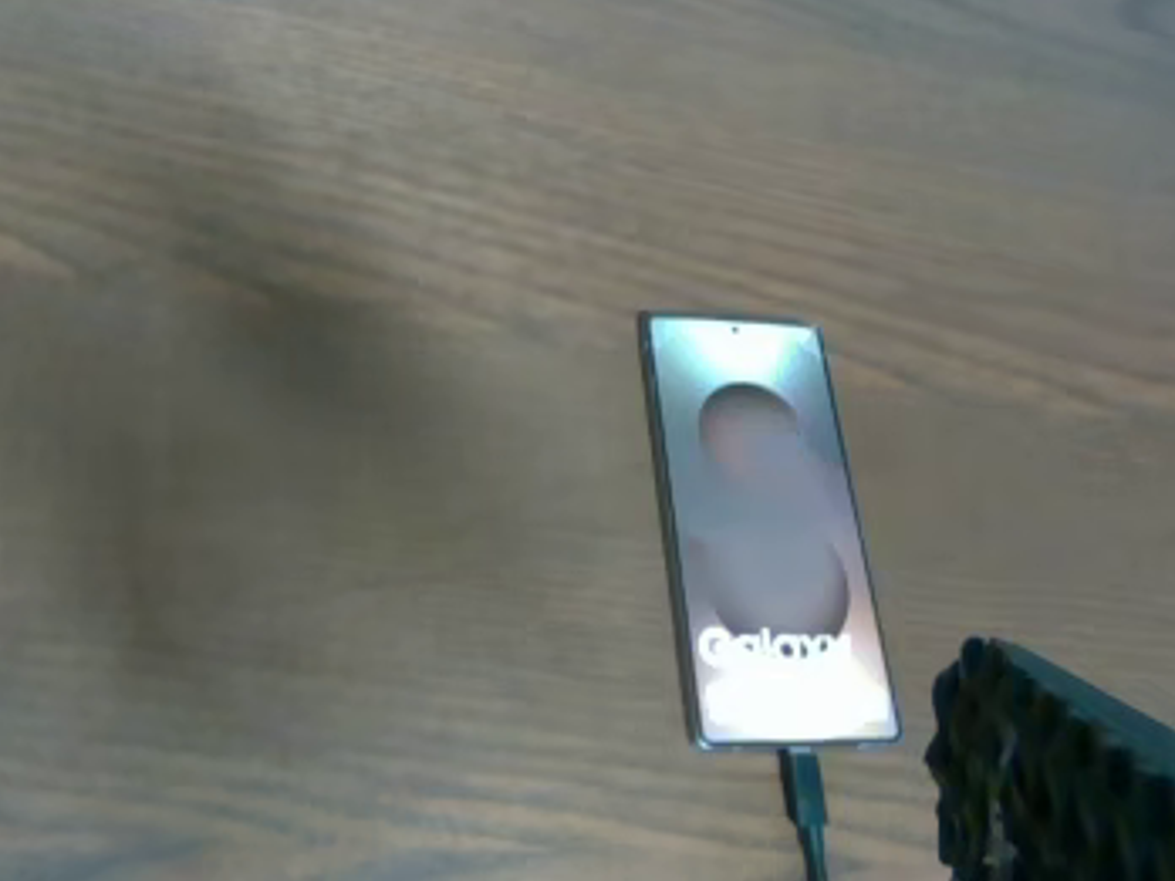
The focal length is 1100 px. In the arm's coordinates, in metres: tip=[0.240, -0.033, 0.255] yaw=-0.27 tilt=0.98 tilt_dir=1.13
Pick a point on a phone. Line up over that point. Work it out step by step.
Phone: at (768, 551)
Going straight down, the gripper lands at: (199, 850)
Offset right in the picture ≈ 0.195 m
Offset up in the picture ≈ 0.103 m
Picture right, in the arm's axes = (cos(yaw), sin(yaw)) = (cos(-0.27), sin(-0.27)) = (0.964, -0.267)
Picture up, in the arm's axes = (-sin(yaw), cos(yaw)) = (0.267, 0.964)
Move = offset right * picture right + offset up * picture up = 0.195 * (0.964, -0.267) + 0.103 * (0.267, 0.964) = (0.215, 0.047) m
New position = tip + move = (0.240, -0.033) + (0.215, 0.047) = (0.455, 0.014) m
Distance to move = sqrt(0.215^2 + 0.047^2) = 0.220 m
Lined up to begin with (within 0.02 m)? 0.220 >= 0.02, so no
